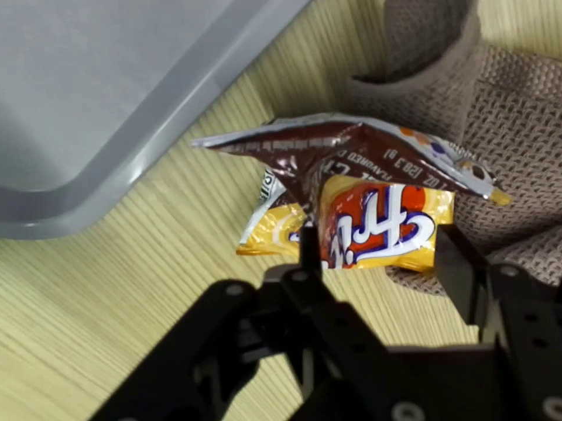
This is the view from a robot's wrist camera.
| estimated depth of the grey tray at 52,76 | 19 centimetres |
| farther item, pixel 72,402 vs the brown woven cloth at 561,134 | Pixel 72,402 |
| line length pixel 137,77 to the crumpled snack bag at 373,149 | 11 centimetres |
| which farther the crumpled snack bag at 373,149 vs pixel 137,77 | Pixel 137,77 |
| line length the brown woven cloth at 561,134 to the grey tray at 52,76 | 22 centimetres |
